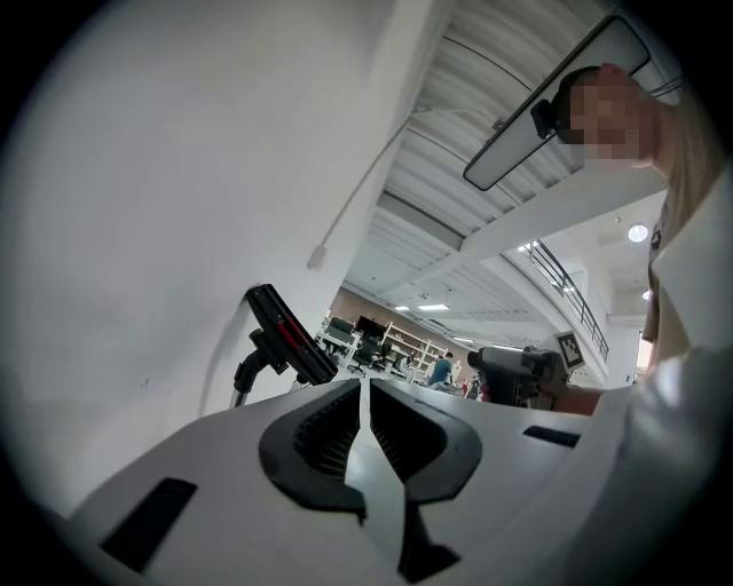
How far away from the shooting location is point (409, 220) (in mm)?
1875

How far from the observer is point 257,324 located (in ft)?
1.478

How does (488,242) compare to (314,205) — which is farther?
(488,242)

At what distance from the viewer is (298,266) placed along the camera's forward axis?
58.1cm

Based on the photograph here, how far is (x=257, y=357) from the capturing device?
306 mm

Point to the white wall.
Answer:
(172, 206)

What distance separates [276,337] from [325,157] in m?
0.444

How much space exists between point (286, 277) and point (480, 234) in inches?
78.81

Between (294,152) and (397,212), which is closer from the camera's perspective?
(294,152)

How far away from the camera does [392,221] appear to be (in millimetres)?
2329

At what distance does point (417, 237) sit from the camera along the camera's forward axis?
2418 mm

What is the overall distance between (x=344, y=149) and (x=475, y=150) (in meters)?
1.224

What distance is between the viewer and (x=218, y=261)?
8.61 inches

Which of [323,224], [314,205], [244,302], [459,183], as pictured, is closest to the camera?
[244,302]

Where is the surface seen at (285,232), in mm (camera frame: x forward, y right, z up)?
(388, -199, 152)

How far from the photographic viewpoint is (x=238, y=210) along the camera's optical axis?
0.211 metres

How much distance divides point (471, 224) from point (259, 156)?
209.8cm

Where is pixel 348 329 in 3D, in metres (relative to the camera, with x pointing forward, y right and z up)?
(4.376, -0.466, -0.884)
